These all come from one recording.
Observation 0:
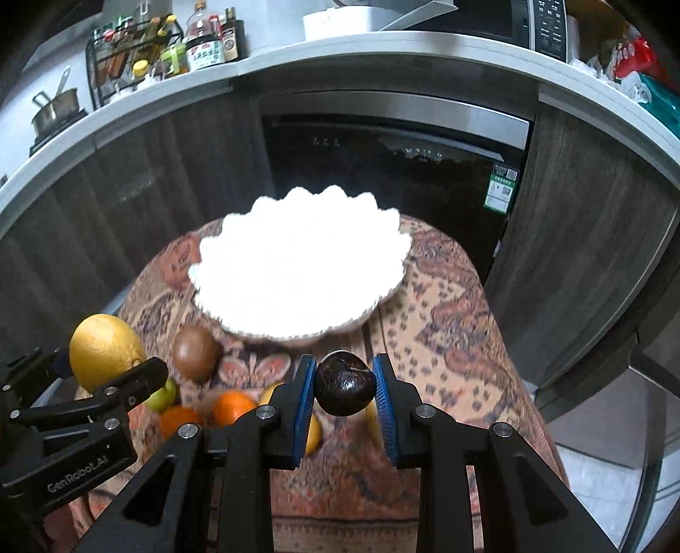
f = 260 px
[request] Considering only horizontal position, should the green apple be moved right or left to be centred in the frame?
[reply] Right.
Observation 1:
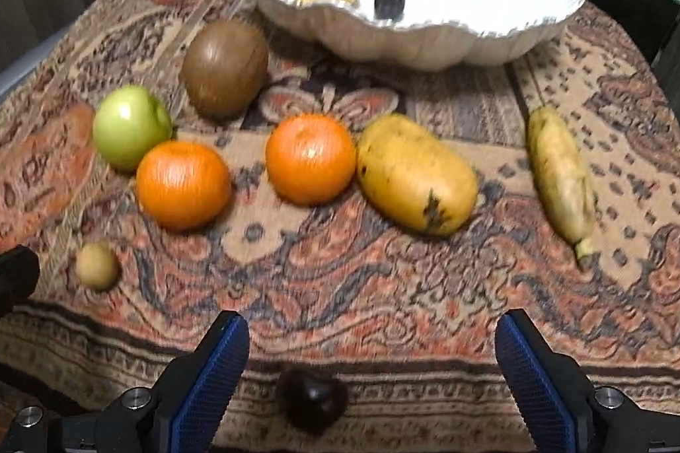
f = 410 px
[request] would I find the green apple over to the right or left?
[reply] Left.
